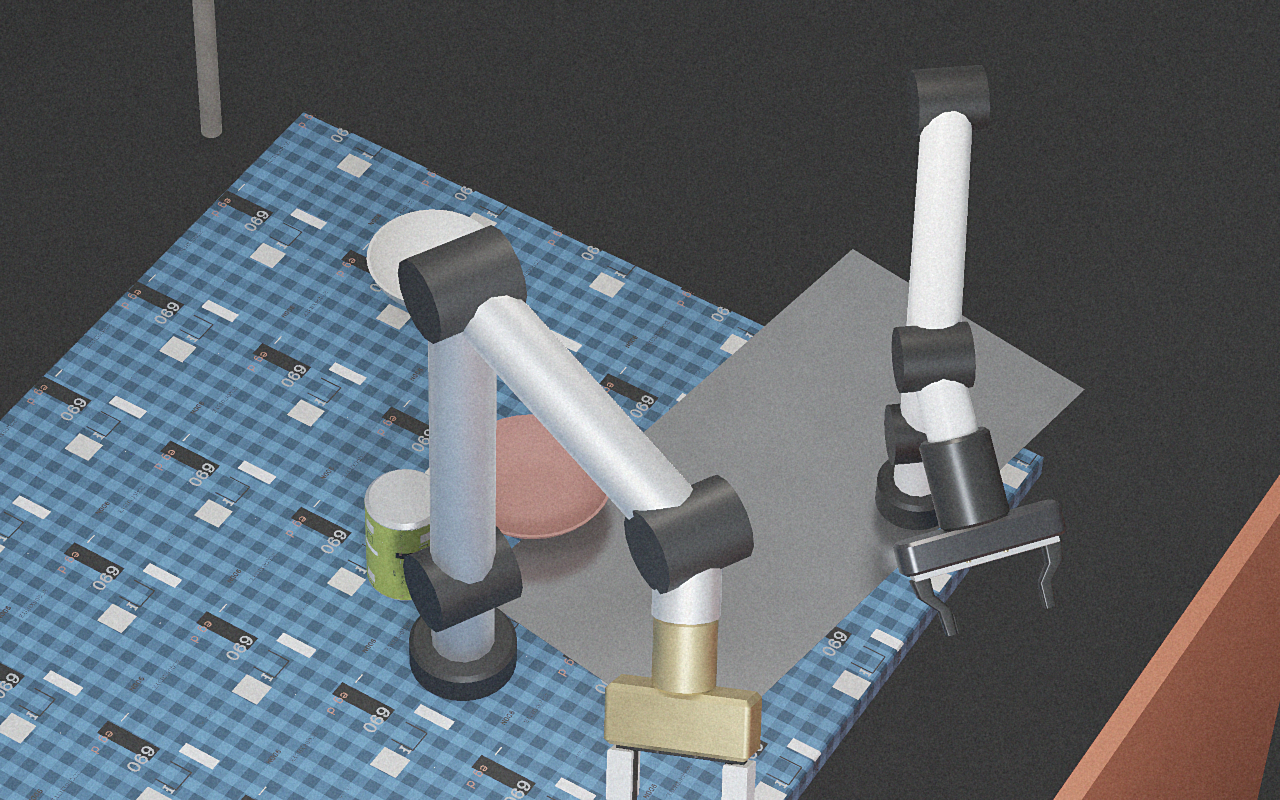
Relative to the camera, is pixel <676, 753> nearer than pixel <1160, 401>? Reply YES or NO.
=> YES
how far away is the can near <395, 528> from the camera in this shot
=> 3.9 m
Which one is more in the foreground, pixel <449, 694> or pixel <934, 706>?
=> pixel <449, 694>
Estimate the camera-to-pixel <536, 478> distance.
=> 4.1 m
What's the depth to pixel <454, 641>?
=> 3.9 m
